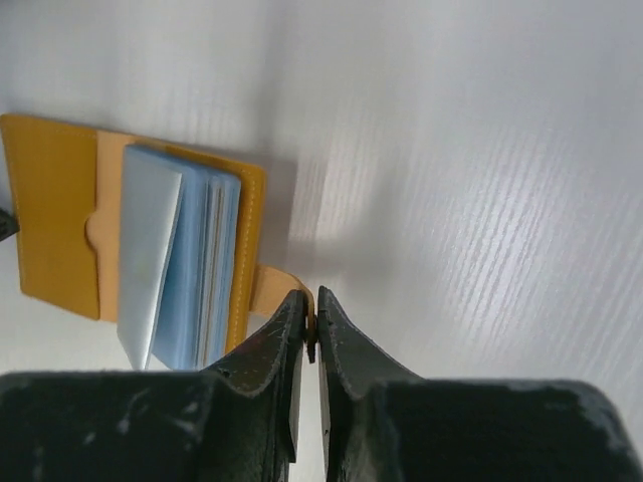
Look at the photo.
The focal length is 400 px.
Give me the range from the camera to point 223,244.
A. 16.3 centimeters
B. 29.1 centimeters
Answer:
A. 16.3 centimeters
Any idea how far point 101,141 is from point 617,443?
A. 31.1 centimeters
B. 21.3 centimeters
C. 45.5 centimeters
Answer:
B. 21.3 centimeters
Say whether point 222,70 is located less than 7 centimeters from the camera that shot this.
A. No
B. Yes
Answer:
A. No
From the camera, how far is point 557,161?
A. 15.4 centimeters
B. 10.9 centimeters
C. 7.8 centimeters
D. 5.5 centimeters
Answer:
A. 15.4 centimeters
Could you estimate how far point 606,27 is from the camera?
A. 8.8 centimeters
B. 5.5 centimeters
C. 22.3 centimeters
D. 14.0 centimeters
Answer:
D. 14.0 centimeters
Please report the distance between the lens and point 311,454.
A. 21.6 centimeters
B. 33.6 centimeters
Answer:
A. 21.6 centimeters
